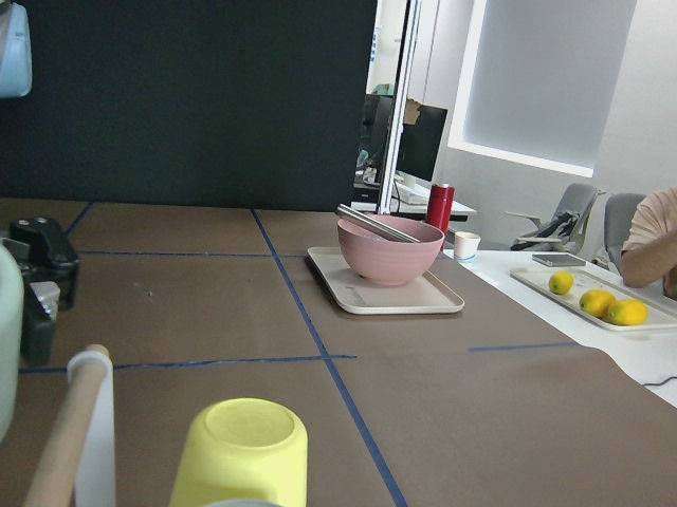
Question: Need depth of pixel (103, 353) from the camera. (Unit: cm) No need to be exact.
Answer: 24

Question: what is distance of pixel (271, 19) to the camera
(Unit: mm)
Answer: 1247

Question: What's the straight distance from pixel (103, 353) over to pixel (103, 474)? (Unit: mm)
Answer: 69

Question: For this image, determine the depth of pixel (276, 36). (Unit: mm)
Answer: 1264

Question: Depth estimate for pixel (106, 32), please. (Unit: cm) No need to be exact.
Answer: 114

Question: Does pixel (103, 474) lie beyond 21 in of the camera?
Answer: no

